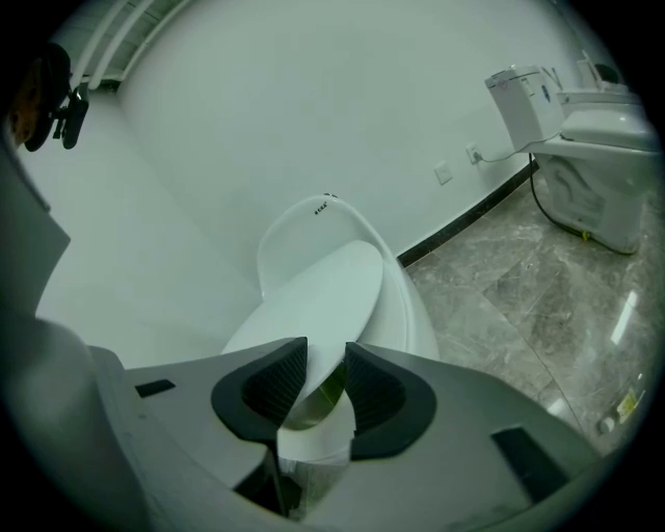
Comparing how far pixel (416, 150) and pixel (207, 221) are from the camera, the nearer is pixel (416, 150).
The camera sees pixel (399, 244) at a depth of 771 mm.
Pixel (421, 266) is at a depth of 747 mm.
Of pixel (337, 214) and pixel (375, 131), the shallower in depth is pixel (337, 214).
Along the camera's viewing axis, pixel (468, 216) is 668 mm out.
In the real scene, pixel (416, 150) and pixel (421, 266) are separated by 561 mm, point to point.
